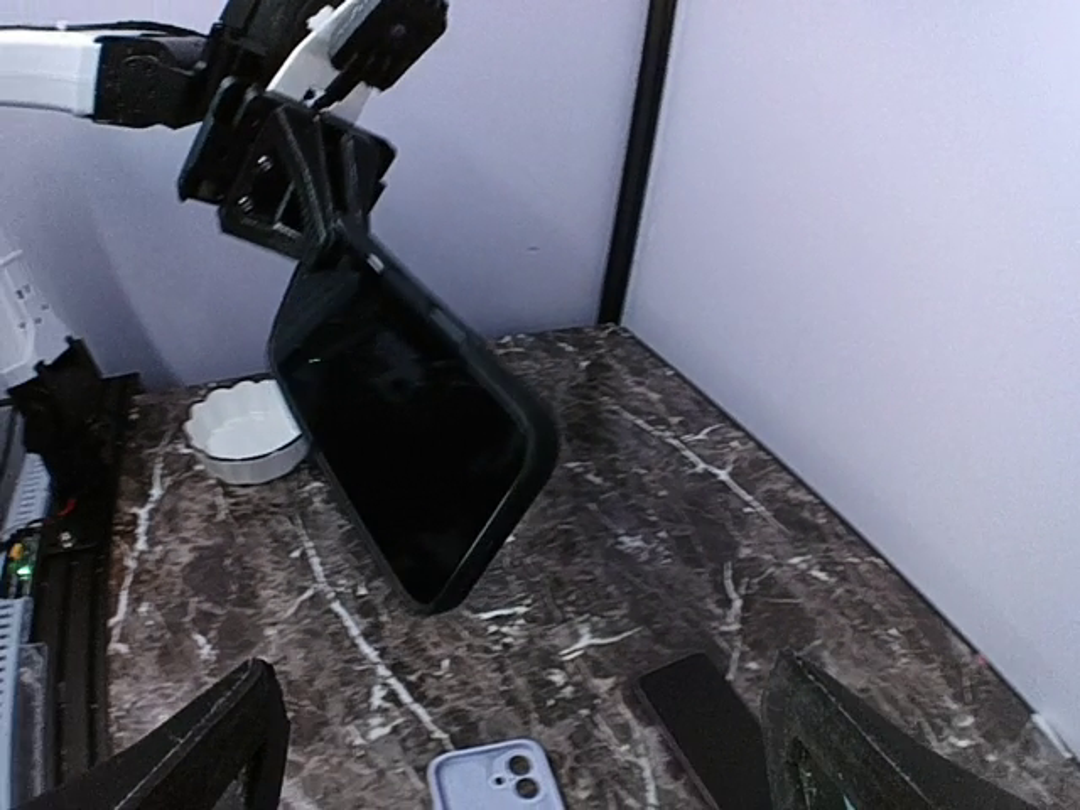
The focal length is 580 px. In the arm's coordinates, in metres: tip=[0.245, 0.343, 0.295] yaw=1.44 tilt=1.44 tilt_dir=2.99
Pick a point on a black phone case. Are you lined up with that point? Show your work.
Black phone case: at (527, 409)
Where the gripper would land, going straight down: below the image
Error right in the image ≈ -0.002 m
Error up in the image ≈ 0.075 m
Image right, in the arm's axes = (cos(yaw), sin(yaw)) = (cos(1.44), sin(1.44)) = (0.130, 0.991)
Image up, in the arm's axes = (-sin(yaw), cos(yaw)) = (-0.991, 0.130)
Move = error right · image right + error up · image up = -0.002 · (0.130, 0.991) + 0.075 · (-0.991, 0.130) = (-0.075, 0.008) m
Target = tip + move = (0.245, 0.343) + (-0.075, 0.008) = (0.170, 0.351) m
Distance to move = √((-0.075)² + 0.008²) = 0.075 m
Lined up (within 0.02 m)? 0.075 ≥ 0.02, so no
